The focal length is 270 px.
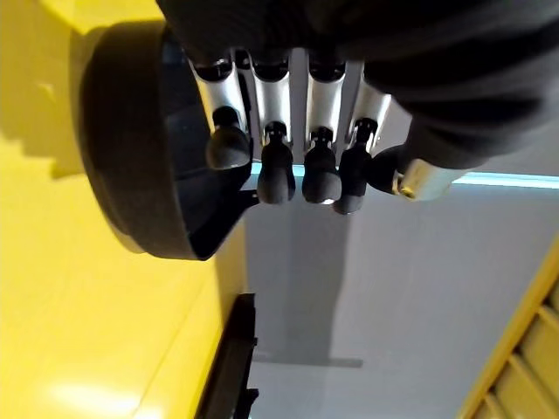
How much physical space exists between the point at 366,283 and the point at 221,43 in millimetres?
855

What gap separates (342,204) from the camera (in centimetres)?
12.9

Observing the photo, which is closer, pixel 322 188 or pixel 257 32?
pixel 257 32

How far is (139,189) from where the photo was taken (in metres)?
0.15

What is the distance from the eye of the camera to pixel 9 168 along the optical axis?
0.10m

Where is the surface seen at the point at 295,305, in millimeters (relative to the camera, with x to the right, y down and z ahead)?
(33, 257, 894)

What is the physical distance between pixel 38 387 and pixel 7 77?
0.424 ft

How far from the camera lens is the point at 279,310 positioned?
0.91 m

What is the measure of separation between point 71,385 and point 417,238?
0.82 meters

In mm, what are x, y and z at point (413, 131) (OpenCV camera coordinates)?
(36, -27, 77)

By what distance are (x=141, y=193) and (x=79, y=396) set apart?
120mm

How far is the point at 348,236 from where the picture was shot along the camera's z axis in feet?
2.64

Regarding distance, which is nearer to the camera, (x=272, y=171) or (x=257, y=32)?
(x=257, y=32)

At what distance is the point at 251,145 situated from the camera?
14.1cm

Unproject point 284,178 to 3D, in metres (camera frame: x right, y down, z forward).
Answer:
(-0.001, -0.022, 0.126)

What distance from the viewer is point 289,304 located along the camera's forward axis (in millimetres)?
894

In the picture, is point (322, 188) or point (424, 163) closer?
point (424, 163)

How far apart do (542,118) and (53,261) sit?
6.79 inches

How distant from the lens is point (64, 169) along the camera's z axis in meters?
0.12

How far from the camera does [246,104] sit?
13.2 centimetres

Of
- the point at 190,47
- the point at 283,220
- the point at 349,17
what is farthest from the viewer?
the point at 283,220

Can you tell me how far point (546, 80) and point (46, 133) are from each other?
157 millimetres

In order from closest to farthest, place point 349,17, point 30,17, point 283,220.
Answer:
point 349,17 → point 30,17 → point 283,220
